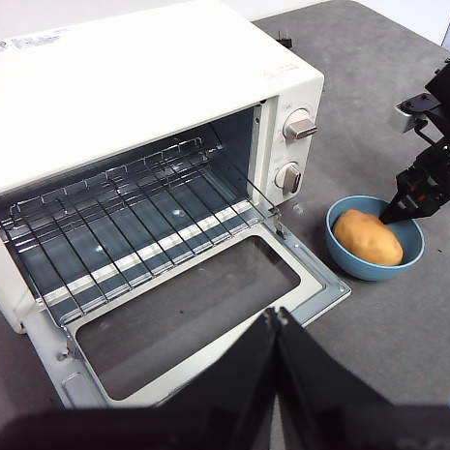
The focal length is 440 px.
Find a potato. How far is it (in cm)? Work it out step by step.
Location: (359, 231)
Edge pixels: (338, 217), (401, 259)
Span in the image = √((401 − 338)² + (259 − 217)²) = 76 px
Actual span ≈ 9.2 cm
Distance from the camera = focal length × actual span / span in the image = 440 × 9.2 / 76 = 53.3 cm
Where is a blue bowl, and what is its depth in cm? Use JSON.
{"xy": [406, 229], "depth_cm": 55.6}
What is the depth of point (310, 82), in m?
0.452
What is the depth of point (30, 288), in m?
0.405
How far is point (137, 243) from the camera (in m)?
0.506
